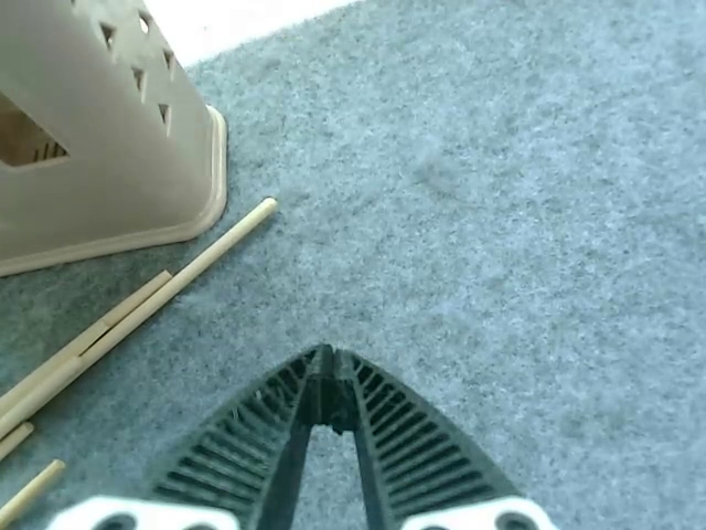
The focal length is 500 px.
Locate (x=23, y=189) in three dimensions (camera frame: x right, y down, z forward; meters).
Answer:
(-0.117, -0.026, 0.170)

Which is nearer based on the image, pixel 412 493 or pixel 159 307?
pixel 412 493

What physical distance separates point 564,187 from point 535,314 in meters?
0.054

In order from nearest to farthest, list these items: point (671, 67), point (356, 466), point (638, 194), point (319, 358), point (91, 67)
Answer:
point (319, 358) < point (91, 67) < point (356, 466) < point (638, 194) < point (671, 67)

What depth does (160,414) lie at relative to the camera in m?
0.176

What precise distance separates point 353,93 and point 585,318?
14.0 cm

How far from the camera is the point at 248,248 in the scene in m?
0.201

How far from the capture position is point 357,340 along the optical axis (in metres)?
0.177

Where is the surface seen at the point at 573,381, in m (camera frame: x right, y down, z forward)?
(0.067, 0.037, 0.161)

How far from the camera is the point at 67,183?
0.560 ft

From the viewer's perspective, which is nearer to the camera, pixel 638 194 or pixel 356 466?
pixel 356 466

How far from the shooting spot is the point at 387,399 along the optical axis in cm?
10.2

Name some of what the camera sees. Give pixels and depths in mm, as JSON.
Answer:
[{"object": "loose chopsticks", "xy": [167, 292], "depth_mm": 192}]

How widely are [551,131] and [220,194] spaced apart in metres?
0.139

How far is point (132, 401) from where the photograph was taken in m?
0.180

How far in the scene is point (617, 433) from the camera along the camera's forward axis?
15.2cm

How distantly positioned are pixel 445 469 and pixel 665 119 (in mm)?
181

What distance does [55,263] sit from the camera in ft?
0.691
